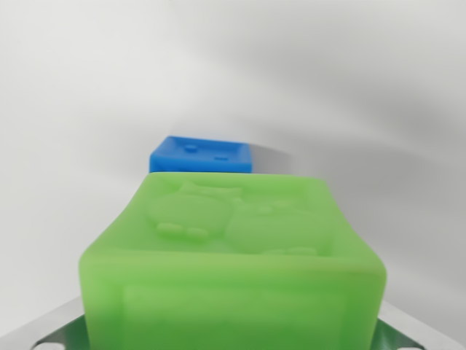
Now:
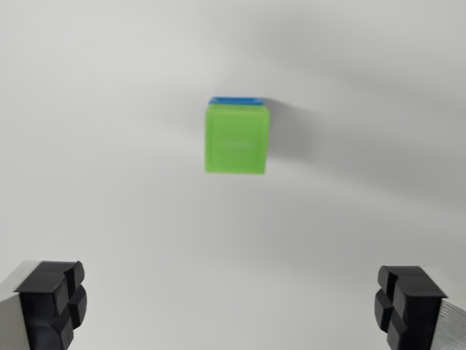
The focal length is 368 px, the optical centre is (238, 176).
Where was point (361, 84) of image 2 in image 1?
[421, 137]
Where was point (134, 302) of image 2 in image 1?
out of view
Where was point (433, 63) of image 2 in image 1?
out of view
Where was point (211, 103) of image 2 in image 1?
[156, 156]
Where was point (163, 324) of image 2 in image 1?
out of view
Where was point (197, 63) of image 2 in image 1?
[144, 76]
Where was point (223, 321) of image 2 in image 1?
out of view
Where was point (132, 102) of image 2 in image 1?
[28, 134]
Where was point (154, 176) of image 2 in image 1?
[64, 255]
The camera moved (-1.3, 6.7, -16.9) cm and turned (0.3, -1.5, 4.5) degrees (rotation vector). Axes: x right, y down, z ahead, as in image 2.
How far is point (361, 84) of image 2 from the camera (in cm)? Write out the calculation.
In image 1: (421, 137)
Lens distortion: small
Corrected for the turn = (421, 137) rotated by (-0.3, 1.5, -4.5) degrees = (429, 124)
Parallax in x = 429 − 361 = 68 px
Pixels from centre = 429 − 238 = 191 px
Depth = (focal length × move right − pixels from centre × move ahead) ÷ parallax = (368 × (-1.3) − 191 × (-16.9)) ÷ 68 = (-478.4 − (-3227.9)) ÷ 68 = 2749.5 ÷ 68 = 40.4 cm
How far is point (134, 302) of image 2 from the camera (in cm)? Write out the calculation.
In image 1: out of view, so can't triangulate
Depth by eye ≈ 48.5 cm
